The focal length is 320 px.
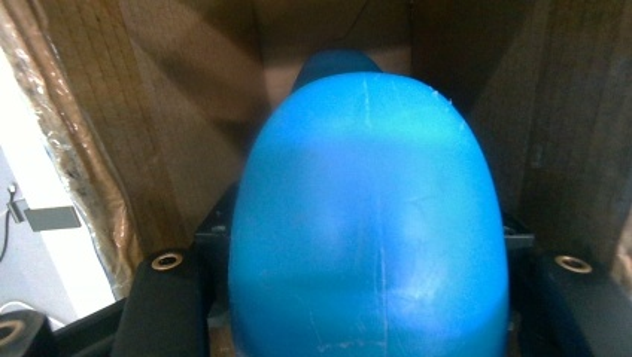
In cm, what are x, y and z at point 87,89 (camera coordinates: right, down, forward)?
(-5.3, -2.1, 7.5)

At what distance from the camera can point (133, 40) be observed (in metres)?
0.093

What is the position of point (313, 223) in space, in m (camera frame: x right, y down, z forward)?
(-0.001, 0.009, 0.063)

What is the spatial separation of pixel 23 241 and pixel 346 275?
382 mm

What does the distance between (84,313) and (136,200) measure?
33.6cm

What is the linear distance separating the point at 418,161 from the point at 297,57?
0.191m

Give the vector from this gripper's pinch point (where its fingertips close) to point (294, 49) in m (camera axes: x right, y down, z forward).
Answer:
(-0.025, -0.100, 0.118)

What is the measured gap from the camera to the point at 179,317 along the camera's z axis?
0.182 ft

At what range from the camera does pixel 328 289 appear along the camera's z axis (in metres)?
0.060

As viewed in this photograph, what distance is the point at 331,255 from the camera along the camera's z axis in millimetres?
61

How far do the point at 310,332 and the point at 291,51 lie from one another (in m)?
0.211

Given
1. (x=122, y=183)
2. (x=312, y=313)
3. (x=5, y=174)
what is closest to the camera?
(x=312, y=313)

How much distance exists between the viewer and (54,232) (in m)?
0.300

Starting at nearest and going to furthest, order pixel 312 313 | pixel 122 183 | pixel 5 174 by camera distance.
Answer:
1. pixel 312 313
2. pixel 122 183
3. pixel 5 174

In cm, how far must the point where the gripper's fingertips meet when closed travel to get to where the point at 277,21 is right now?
16.7

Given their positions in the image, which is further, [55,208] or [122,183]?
[55,208]

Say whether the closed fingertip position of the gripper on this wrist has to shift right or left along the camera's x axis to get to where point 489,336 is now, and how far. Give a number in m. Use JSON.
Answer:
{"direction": "right", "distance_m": 0.024}

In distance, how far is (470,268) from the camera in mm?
62

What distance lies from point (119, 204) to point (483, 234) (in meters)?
0.084

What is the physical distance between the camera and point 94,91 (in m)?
0.077

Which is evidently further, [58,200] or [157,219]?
[58,200]

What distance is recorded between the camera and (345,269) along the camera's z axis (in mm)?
61

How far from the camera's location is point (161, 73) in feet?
0.348

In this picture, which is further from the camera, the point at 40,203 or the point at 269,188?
the point at 40,203

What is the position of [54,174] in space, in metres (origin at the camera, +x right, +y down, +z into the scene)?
(-0.227, -0.004, 0.278)

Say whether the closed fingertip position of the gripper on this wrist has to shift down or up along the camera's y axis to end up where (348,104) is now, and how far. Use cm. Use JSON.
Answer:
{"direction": "up", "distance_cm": 2.3}

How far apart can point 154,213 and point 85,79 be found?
35 millimetres
